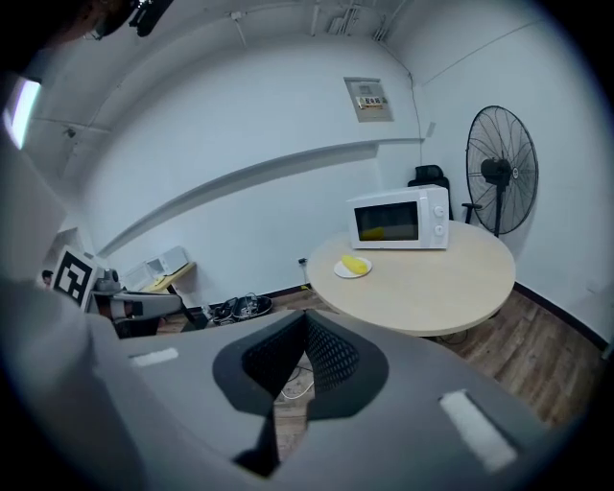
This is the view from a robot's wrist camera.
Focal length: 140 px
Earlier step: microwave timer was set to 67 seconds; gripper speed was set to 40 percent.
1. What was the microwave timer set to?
The microwave timer was set to 67 seconds.
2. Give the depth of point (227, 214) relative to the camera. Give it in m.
approx. 1.41 metres
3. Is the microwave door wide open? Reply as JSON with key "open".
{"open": false}
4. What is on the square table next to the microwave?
The table is round; a plate with yellow food.
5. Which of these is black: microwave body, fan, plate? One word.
Fan
